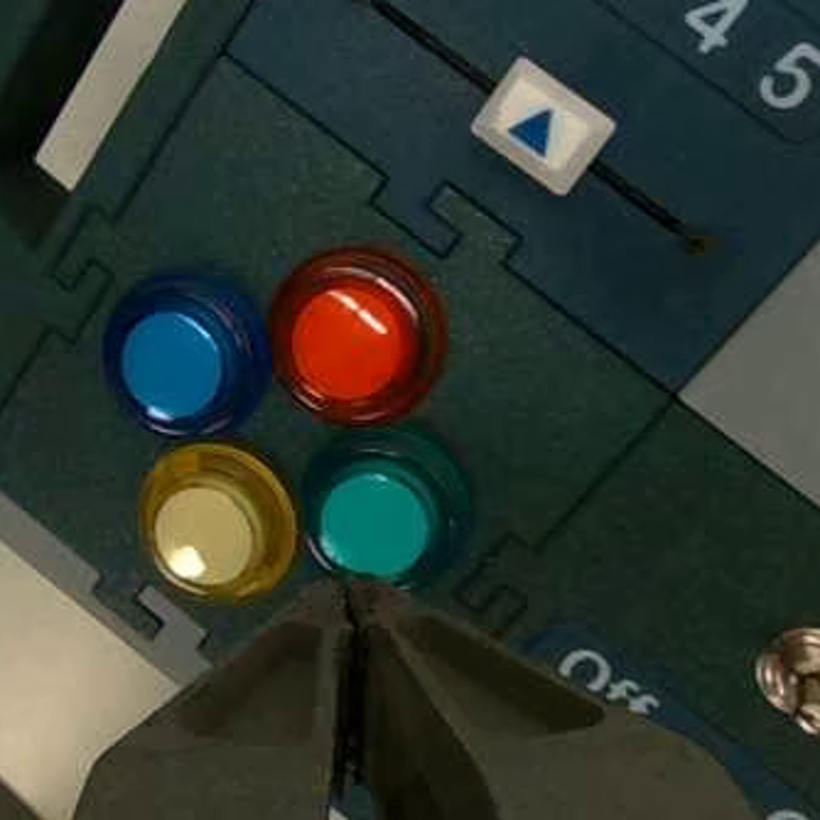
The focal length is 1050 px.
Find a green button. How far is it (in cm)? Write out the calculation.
Location: (374, 506)
Edges: (328, 498), (429, 549)
Apparent size = √((429 - 328)² + (549 - 498)²) = 113 px
Physical size ≈ 2.0 cm
Distance = focal length · physical size / apparent size = 1050 · 2.0 / 113 = 18.6 cm
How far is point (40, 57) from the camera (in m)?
0.20
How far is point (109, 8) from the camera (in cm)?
20.9
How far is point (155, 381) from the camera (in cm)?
19.4
